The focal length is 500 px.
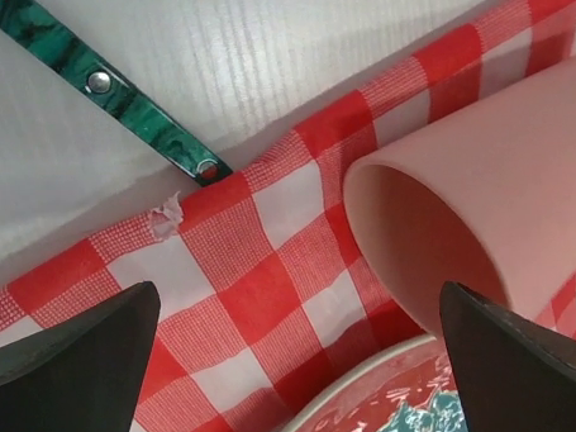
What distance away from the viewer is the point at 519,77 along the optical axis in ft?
0.724

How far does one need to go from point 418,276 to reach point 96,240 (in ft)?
0.426

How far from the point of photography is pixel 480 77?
0.209 metres

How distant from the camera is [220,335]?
0.655 ft

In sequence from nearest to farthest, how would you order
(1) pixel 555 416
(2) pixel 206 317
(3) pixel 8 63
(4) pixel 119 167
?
1. (1) pixel 555 416
2. (3) pixel 8 63
3. (4) pixel 119 167
4. (2) pixel 206 317

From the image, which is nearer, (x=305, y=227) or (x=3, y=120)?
(x=3, y=120)

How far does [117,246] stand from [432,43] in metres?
0.142

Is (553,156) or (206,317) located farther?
(206,317)

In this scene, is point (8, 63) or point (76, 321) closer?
point (76, 321)

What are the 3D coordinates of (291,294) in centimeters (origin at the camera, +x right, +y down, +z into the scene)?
(0.0, 3.4, 20.8)

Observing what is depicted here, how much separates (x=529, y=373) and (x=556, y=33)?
0.608 ft

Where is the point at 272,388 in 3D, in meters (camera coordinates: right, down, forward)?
(-0.008, 0.080, 0.226)

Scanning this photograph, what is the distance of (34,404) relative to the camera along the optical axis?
0.263ft

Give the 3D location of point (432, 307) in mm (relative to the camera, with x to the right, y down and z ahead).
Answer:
(59, 39, 205)

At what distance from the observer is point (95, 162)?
16.2 centimetres

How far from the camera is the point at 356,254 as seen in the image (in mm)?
217

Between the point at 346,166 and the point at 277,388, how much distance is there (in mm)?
108

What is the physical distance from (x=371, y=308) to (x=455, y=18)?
130mm

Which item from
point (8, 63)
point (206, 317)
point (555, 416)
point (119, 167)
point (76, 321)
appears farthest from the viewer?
point (206, 317)

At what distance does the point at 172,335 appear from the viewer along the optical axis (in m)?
0.191

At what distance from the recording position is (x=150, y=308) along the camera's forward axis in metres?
0.140

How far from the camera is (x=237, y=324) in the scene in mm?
201

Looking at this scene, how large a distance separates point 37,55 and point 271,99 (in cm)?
7.4
